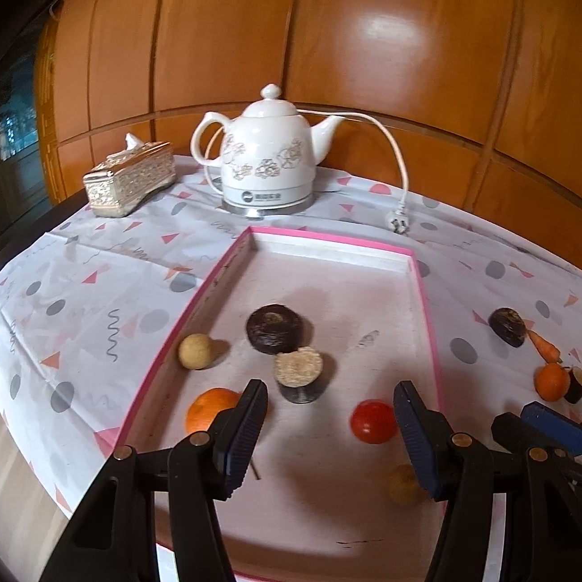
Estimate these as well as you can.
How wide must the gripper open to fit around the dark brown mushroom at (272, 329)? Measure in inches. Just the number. 1.7
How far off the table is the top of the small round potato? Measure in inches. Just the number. 1.1
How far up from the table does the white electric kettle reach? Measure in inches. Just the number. 6.2
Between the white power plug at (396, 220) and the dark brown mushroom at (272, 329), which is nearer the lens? dark brown mushroom
